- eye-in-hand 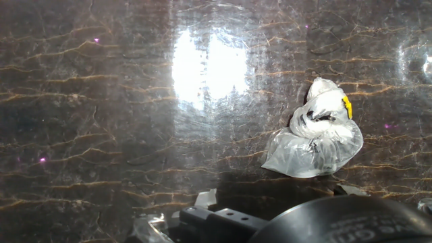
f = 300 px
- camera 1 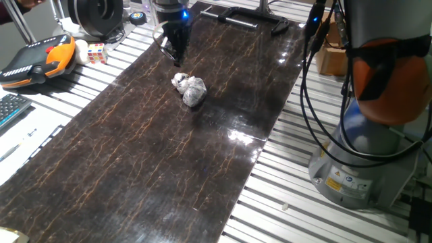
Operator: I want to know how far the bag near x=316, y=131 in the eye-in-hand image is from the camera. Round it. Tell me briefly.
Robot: 36 cm.
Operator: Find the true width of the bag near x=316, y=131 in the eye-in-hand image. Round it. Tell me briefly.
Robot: I'd estimate 12 cm.
